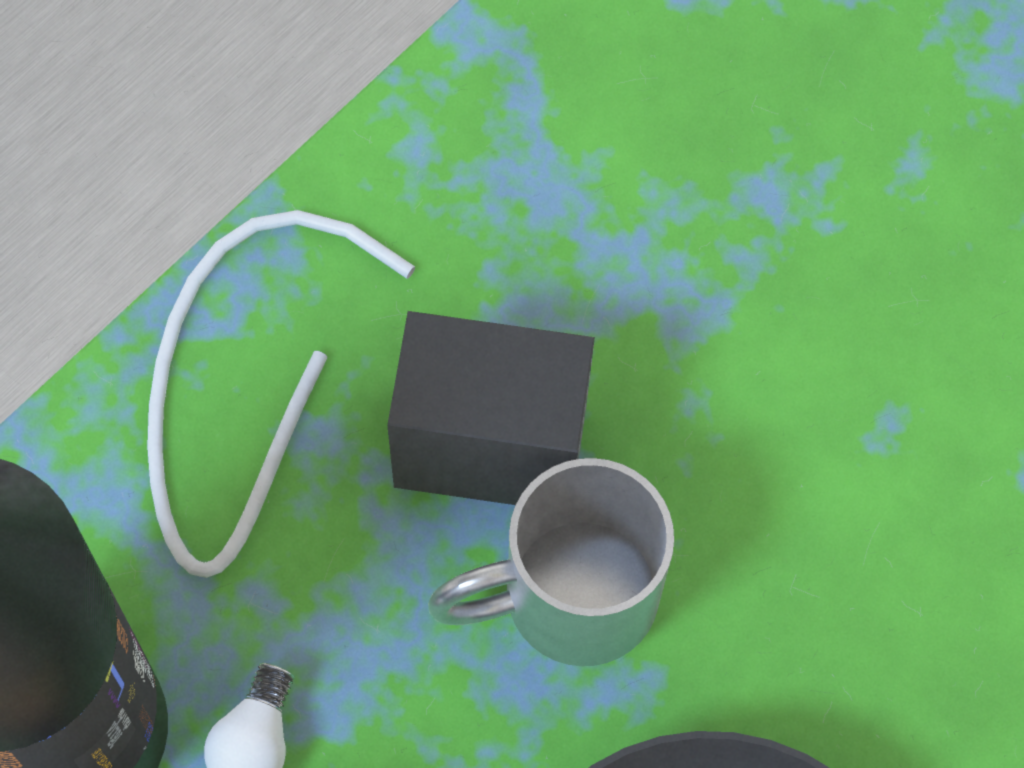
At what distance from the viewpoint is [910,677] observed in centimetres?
103.0

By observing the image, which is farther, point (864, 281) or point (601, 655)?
point (864, 281)

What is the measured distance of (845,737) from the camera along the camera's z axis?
1.02 metres

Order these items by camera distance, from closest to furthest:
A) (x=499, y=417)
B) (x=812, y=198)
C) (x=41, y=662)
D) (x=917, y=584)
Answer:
(x=41, y=662), (x=499, y=417), (x=917, y=584), (x=812, y=198)

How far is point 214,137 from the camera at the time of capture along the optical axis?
2048 millimetres

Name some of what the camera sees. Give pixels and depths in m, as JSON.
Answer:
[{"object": "box", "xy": [485, 406], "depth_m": 0.983}]

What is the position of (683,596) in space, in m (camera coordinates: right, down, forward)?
(0.076, 0.094, 1.042)

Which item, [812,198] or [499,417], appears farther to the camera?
[812,198]

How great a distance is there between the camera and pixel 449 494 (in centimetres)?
105.4

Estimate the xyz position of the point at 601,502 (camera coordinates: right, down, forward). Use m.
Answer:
(0.039, 0.051, 1.019)

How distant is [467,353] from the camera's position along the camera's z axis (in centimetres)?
99.2

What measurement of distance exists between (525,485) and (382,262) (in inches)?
5.50

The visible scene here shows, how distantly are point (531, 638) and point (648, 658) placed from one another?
0.05 metres

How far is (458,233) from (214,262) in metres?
0.11

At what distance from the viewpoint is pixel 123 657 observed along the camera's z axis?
2.918 feet

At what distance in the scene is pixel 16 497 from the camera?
0.79 metres

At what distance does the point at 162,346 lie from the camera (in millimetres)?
1074

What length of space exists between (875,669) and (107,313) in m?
1.09
